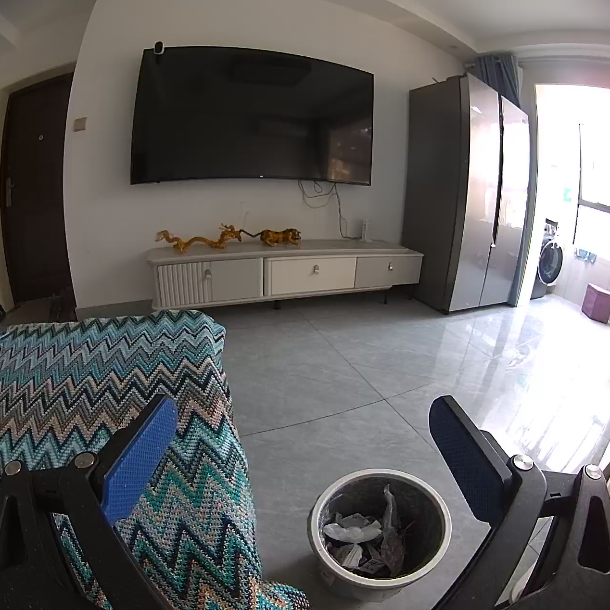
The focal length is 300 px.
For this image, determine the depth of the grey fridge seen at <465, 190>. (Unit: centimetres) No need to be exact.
About 161 centimetres.
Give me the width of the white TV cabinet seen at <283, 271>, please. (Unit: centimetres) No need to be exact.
Something like 32 centimetres.
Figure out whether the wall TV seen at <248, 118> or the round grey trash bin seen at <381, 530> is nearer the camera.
I'd say the round grey trash bin.
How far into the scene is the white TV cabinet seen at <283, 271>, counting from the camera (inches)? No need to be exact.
Somewhere near 67 inches.
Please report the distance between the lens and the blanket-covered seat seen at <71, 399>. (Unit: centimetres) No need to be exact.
Close to 33 centimetres.
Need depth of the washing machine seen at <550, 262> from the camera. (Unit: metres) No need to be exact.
It's about 2.39 metres away.
